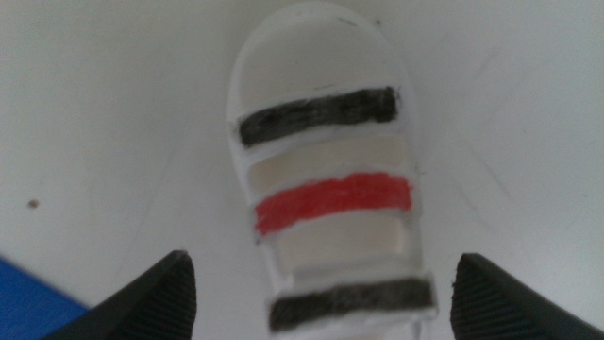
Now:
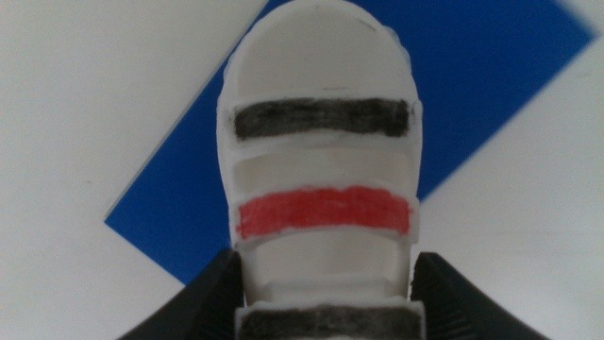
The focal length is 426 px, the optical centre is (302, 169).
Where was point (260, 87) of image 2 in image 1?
moved
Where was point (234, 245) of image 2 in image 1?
on the gripper
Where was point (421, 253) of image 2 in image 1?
on the gripper
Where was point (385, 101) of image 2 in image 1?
moved
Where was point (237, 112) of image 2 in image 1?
moved
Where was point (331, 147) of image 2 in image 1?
moved
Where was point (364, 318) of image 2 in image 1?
on the gripper
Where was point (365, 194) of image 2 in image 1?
moved
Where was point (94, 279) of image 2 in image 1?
out of view
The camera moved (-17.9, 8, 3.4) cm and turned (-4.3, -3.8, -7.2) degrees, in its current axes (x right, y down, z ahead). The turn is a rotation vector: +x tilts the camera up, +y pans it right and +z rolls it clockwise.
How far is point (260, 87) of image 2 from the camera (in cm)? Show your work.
In image 1: it moved, so can't triangulate
Estimated depth ≈ 9.9 cm
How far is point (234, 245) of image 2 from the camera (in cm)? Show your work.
In image 1: it moves with the camera, so can't triangulate
Estimated depth ≈ 10.5 cm
